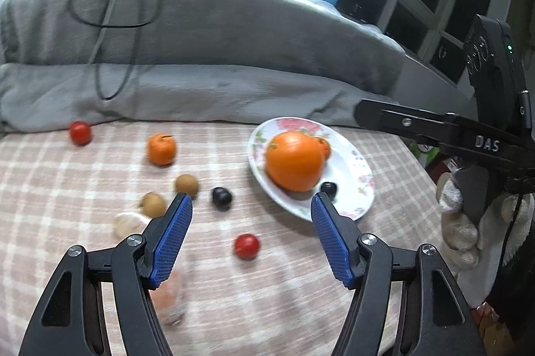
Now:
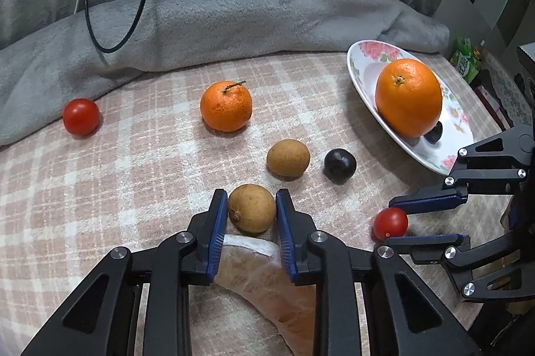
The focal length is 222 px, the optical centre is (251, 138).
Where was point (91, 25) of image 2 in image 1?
[98, 77]
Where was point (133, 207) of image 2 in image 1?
[94, 190]
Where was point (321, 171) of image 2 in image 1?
[210, 200]
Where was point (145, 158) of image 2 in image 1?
[110, 167]
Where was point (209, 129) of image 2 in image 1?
[150, 161]
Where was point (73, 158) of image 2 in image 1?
[69, 155]
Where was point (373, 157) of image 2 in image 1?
[257, 201]
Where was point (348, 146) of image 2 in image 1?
[238, 190]
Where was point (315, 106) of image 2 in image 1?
[224, 161]
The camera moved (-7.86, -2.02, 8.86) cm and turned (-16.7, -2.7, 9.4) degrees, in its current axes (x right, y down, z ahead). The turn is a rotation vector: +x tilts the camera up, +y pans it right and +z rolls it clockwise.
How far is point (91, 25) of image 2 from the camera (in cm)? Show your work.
Match in image 1: (98, 77)
Lens distortion: too large to triangulate
Estimated depth ≈ 13.6 cm
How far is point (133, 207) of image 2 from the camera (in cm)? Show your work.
Match in image 1: (94, 190)
Lens distortion: too large to triangulate
Estimated depth ≈ 12.2 cm
